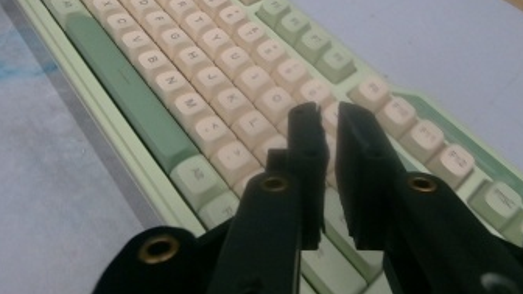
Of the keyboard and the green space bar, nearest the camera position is the green space bar.
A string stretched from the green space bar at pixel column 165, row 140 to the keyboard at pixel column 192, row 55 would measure 5.7 centimeters.
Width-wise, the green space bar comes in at 1.8 centimeters.
